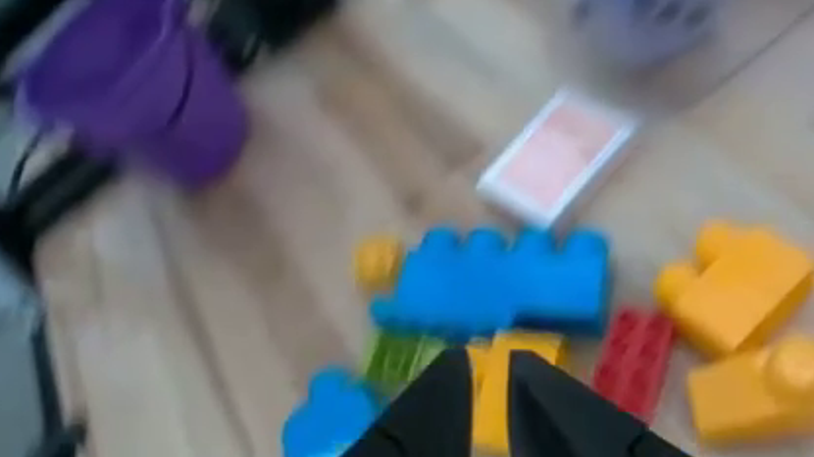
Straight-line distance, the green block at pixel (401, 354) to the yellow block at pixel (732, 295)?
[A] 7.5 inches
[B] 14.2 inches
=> A
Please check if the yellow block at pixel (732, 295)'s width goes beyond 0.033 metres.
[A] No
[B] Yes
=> B
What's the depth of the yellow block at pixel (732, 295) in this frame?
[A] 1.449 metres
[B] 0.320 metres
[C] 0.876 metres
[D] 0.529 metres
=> B
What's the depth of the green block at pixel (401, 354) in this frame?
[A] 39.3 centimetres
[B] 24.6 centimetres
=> A
